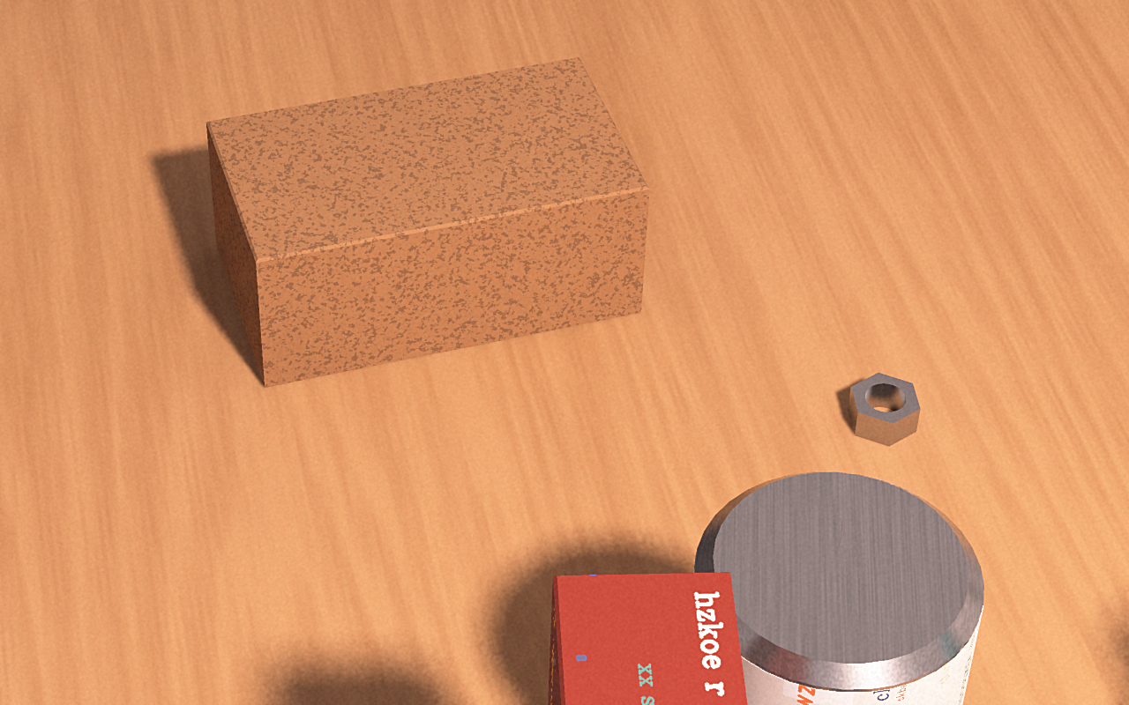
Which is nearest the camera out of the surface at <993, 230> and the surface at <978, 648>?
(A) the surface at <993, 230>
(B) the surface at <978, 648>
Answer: B
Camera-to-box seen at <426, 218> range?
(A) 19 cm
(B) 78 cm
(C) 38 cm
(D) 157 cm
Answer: B
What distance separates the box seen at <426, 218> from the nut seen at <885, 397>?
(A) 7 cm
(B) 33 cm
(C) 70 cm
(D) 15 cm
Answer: D
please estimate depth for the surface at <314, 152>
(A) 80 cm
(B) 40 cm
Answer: A
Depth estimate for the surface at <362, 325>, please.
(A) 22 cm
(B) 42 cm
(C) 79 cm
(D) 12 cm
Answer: C
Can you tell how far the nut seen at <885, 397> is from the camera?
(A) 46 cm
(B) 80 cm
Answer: B
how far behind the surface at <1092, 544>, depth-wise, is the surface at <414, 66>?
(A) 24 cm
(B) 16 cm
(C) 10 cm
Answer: B
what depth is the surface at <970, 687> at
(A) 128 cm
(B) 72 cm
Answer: B
